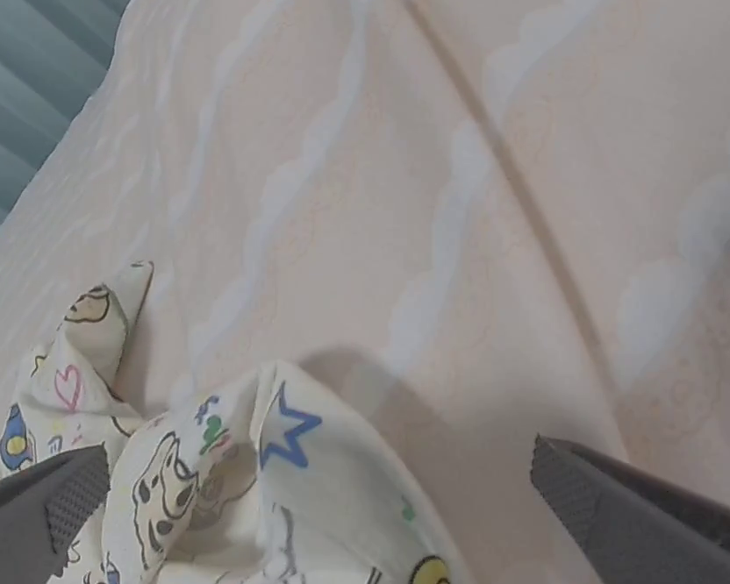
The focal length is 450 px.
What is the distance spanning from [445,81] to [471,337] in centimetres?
7.7

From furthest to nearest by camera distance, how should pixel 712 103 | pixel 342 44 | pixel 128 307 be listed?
1. pixel 128 307
2. pixel 342 44
3. pixel 712 103

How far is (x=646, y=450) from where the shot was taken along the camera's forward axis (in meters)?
0.099

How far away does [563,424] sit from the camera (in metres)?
0.101

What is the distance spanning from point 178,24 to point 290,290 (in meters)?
0.206

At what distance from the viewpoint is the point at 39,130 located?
1123mm

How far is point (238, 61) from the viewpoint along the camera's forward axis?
0.666 ft

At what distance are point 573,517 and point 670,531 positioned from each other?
27 millimetres

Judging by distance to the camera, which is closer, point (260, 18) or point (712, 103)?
point (712, 103)

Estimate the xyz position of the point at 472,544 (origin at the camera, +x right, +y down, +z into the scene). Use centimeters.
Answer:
(2.8, 6.5, 11.1)

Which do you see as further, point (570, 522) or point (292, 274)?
point (292, 274)

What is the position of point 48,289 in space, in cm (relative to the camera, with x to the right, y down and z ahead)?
(-31.1, 0.6, 38.6)

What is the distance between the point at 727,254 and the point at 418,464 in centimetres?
9.9

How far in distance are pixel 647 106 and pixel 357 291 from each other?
107 millimetres

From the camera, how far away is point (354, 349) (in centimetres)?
15.0

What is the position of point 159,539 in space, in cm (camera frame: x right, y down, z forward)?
(-6.9, 8.9, 14.1)

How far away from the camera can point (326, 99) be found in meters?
0.173

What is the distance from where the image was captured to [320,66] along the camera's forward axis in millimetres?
177

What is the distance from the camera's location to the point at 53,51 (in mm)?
1034

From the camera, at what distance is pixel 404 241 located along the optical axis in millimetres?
144

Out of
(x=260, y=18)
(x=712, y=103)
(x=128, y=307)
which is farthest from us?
(x=128, y=307)

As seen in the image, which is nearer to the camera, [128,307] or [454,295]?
[454,295]

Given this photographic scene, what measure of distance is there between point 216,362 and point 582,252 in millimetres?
149
